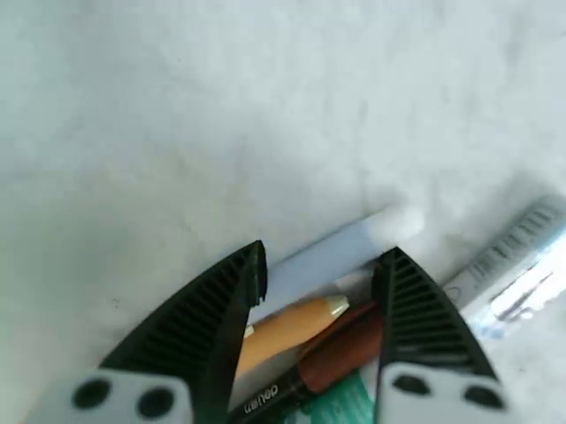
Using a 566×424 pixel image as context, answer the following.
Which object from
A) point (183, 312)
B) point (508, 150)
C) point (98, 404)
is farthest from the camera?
point (508, 150)

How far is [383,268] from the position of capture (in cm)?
12.9

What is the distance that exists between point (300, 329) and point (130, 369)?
70mm

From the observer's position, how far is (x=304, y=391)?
0.472ft

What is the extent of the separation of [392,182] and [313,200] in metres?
0.028

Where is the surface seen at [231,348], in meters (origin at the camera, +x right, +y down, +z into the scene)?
(-0.016, 0.036, 0.105)

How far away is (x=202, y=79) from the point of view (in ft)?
0.446

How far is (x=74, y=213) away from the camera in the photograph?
5.87 inches

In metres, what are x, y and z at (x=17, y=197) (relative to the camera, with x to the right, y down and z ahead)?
(-0.103, -0.006, 0.150)

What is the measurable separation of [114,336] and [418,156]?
13.2cm

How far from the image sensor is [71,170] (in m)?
0.146

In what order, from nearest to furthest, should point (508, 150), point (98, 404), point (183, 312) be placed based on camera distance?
point (98, 404) → point (183, 312) → point (508, 150)

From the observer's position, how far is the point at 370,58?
0.130 metres

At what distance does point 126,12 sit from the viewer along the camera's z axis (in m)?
0.135

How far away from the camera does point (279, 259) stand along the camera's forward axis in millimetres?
145

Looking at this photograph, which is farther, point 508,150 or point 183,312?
point 508,150

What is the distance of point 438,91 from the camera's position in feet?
0.424

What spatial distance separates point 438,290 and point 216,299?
0.202ft

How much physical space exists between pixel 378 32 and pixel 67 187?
122mm

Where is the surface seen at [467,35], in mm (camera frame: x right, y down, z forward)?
(55, -55, 126)

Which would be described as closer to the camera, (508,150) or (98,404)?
(98,404)

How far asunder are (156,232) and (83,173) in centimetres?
3.4
